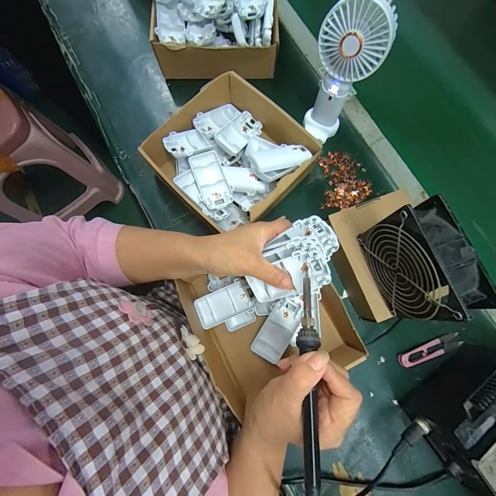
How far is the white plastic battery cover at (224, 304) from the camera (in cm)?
36.4
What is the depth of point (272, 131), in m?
0.36
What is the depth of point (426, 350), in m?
0.37
